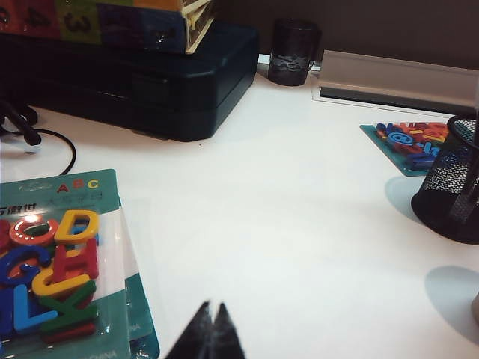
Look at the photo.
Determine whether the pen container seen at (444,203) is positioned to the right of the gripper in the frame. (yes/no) Yes.
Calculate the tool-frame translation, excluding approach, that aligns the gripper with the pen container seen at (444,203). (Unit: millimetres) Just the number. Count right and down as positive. 201, 102
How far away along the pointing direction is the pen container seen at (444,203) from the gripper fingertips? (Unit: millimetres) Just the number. 217
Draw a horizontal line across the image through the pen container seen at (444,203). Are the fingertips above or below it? Below.
